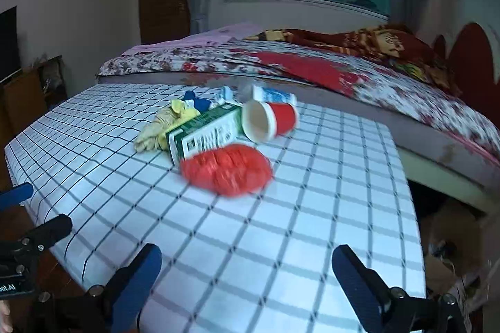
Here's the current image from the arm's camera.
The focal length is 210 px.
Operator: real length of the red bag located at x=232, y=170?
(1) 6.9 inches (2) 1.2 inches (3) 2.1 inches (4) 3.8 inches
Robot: 4
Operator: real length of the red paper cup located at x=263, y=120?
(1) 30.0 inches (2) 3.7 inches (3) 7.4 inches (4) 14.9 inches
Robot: 2
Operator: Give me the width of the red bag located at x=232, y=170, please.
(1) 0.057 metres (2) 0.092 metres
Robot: 1
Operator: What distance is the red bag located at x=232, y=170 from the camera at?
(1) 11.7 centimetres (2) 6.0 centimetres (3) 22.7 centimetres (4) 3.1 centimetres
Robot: 3
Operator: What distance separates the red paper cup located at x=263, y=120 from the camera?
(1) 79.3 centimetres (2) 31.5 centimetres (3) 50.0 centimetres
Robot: 2
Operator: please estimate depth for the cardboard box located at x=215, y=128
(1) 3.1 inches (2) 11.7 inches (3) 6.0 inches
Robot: 2
